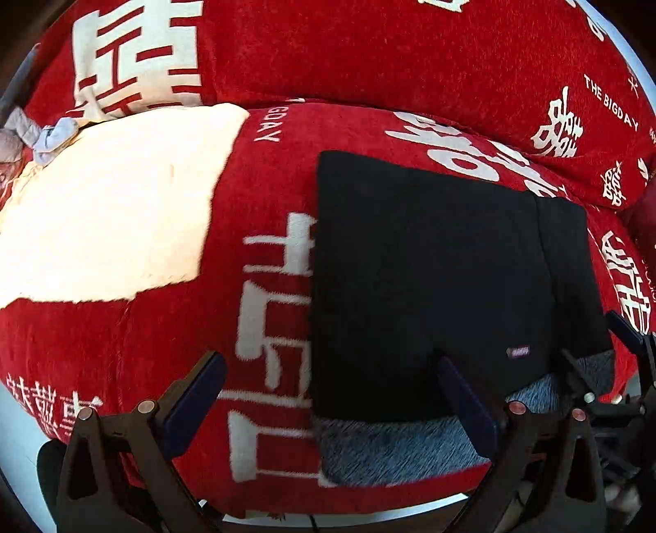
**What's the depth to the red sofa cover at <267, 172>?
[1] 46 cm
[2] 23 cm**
2

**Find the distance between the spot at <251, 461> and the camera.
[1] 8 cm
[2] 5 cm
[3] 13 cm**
3

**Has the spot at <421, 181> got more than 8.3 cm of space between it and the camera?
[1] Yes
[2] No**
1

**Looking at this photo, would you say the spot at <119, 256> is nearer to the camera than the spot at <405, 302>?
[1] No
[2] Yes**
1

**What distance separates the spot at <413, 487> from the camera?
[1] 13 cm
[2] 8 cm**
1

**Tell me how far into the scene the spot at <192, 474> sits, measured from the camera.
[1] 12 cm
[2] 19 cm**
1

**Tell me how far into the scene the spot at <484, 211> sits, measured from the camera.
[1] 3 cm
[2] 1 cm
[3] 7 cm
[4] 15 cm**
4

